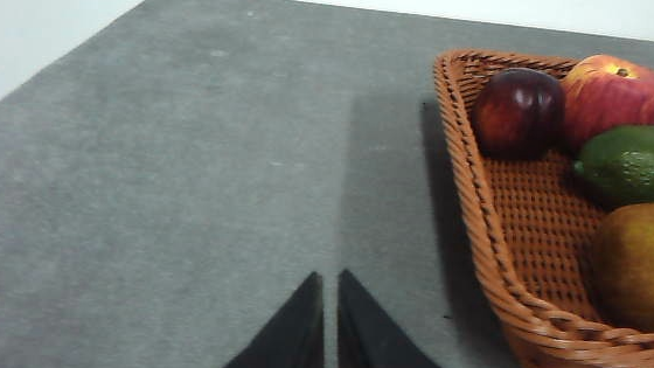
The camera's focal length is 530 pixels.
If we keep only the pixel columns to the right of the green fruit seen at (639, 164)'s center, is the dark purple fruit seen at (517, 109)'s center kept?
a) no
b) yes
a)
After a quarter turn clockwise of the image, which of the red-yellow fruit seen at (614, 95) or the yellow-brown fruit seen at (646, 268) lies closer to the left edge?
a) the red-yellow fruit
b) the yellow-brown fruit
b)
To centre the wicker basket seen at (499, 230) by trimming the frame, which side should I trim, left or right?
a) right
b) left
b)
